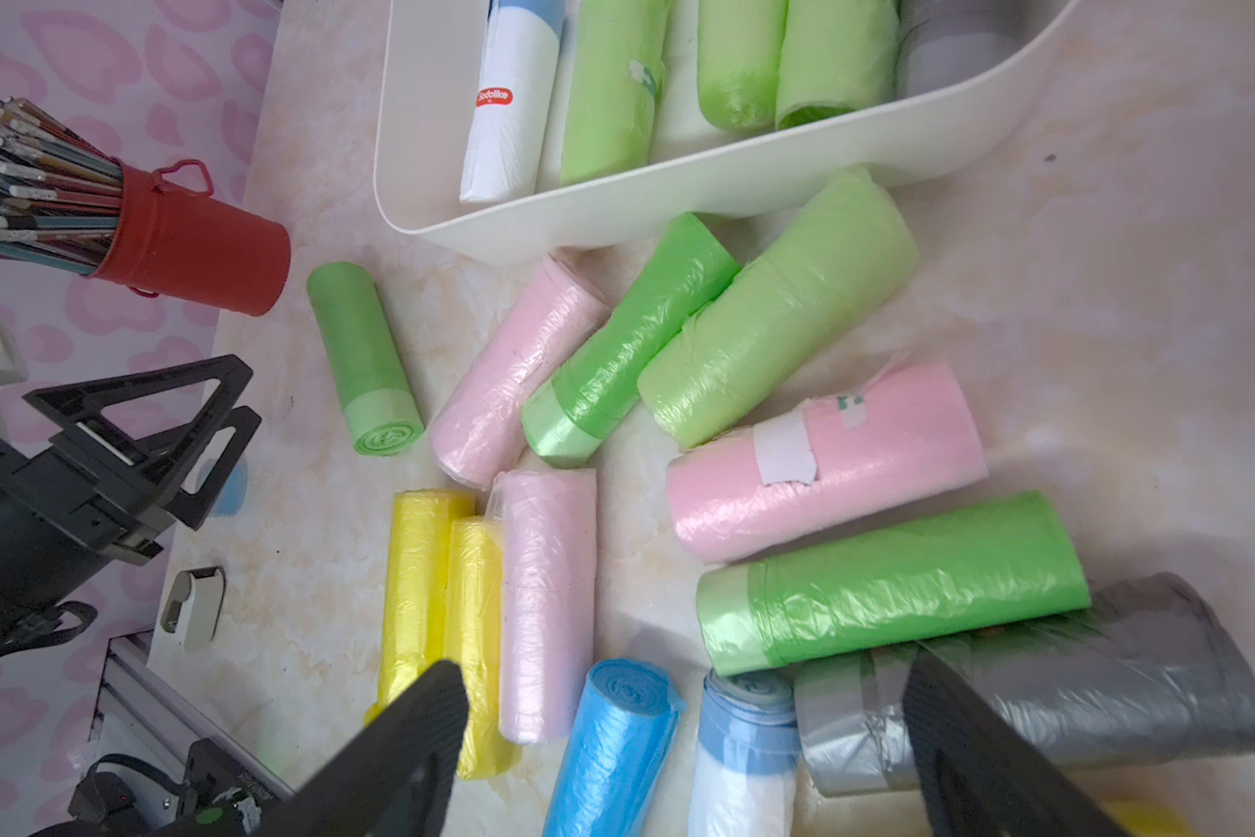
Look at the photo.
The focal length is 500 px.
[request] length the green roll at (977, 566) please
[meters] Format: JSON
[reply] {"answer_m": 0.145}
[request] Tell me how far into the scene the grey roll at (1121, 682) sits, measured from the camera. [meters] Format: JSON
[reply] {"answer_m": 0.164}
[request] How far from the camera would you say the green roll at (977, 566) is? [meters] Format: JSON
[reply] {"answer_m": 0.186}
